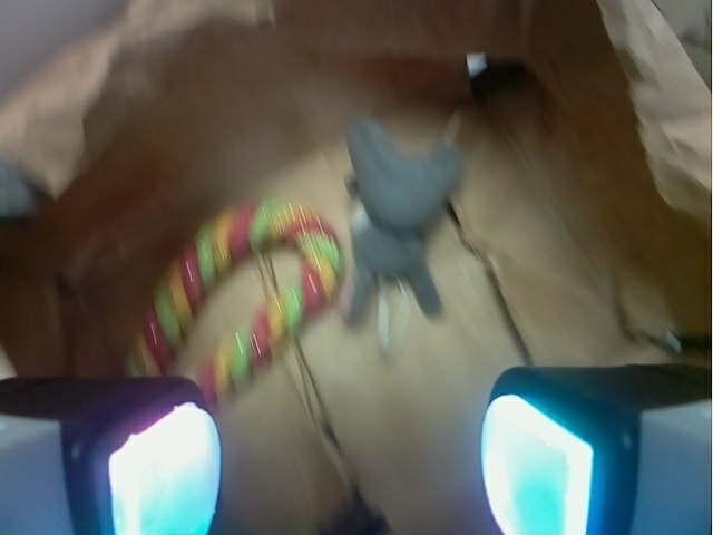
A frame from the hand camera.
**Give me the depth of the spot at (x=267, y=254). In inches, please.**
7.3 in

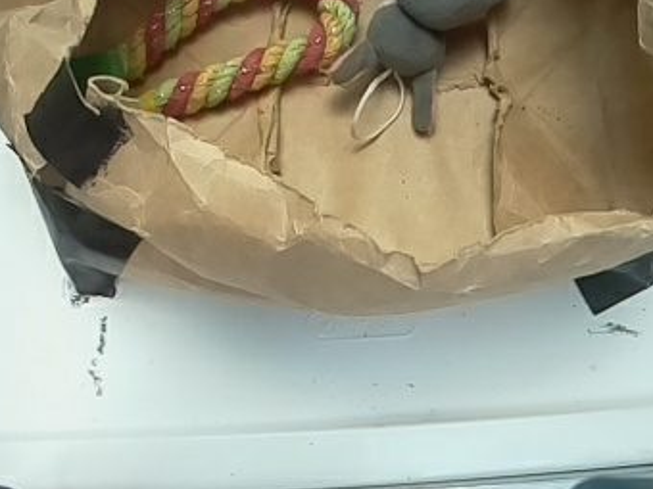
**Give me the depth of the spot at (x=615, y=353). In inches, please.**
11.5 in

